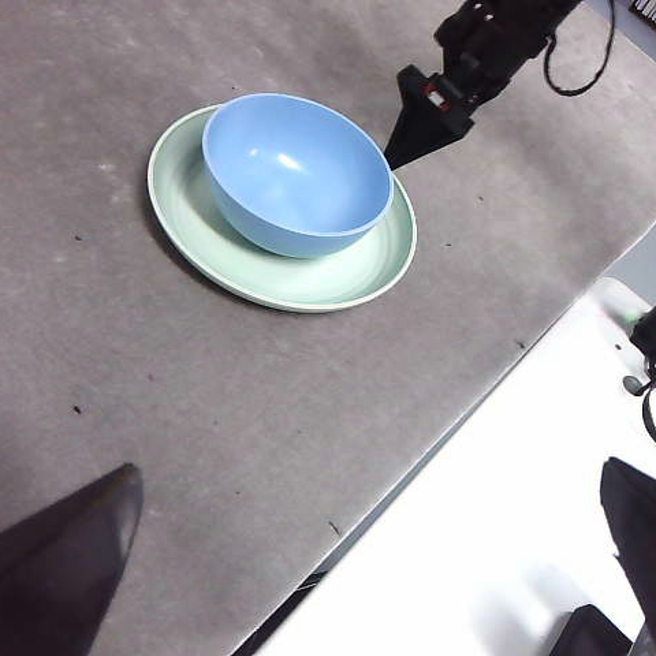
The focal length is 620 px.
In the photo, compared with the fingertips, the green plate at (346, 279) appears higher.
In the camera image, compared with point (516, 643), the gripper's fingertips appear higher.
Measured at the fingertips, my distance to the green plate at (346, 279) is 34 centimetres.
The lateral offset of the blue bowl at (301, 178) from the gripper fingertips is 6 centimetres left.
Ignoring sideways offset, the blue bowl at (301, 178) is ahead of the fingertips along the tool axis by 40 centimetres.
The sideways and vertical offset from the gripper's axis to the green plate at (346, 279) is 2 centimetres left and 6 centimetres down.
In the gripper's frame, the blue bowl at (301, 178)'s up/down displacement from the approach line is 1 centimetre up.
